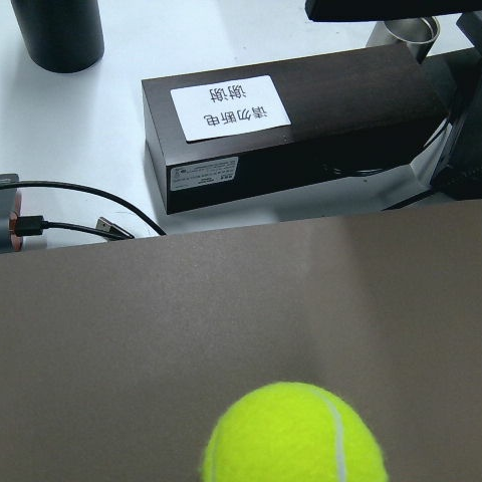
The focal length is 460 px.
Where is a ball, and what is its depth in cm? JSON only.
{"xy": [294, 435], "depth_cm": 16.4}
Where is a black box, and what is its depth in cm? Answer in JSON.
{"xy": [294, 132], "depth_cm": 34.4}
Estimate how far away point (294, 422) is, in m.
0.167
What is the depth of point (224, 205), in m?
0.386
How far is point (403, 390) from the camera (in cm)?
23.3
